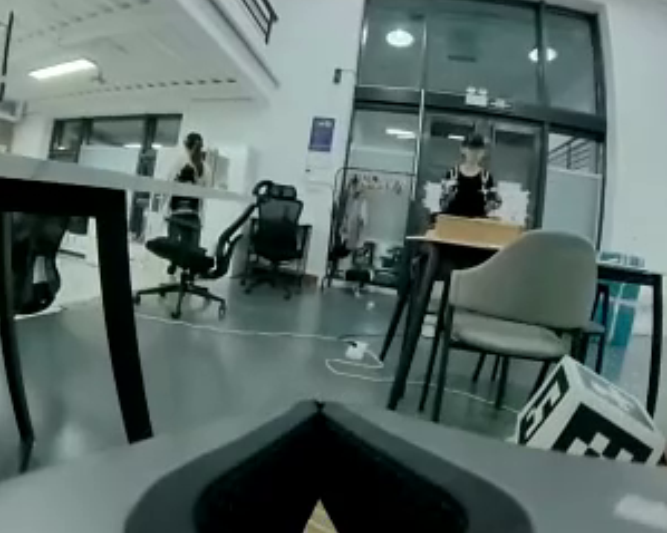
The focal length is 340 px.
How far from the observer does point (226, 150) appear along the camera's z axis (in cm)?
385.8

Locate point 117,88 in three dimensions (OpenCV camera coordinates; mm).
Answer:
(-3345, -2747, 4233)

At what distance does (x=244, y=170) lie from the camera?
3.827m

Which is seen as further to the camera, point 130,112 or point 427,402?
point 130,112

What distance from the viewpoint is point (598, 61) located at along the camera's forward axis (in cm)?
363.5

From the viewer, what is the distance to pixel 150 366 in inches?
53.17

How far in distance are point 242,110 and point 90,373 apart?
3904 mm

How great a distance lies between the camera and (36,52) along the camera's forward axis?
2.756 meters

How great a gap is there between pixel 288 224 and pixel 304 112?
61.75 inches

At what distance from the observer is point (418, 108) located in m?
4.061

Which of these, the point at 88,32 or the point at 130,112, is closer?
the point at 88,32

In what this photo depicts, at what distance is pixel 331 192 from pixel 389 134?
3.660 feet

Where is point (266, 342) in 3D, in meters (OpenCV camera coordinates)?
(-0.387, 0.447, 1.930)

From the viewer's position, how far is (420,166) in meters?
4.141

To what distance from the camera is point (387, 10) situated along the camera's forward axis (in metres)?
3.999

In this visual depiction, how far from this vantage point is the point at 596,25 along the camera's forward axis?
11.704ft

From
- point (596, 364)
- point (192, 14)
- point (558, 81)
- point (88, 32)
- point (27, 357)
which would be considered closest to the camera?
point (27, 357)

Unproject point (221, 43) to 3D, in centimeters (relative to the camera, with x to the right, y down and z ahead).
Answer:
(-102.8, -208.0, 266.9)

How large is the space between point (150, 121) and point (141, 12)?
252.7 cm

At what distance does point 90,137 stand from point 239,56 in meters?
3.591

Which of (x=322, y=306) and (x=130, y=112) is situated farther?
(x=130, y=112)

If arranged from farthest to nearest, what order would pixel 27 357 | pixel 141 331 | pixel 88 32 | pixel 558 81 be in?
pixel 558 81 > pixel 88 32 > pixel 141 331 > pixel 27 357

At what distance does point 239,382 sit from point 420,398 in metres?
0.818
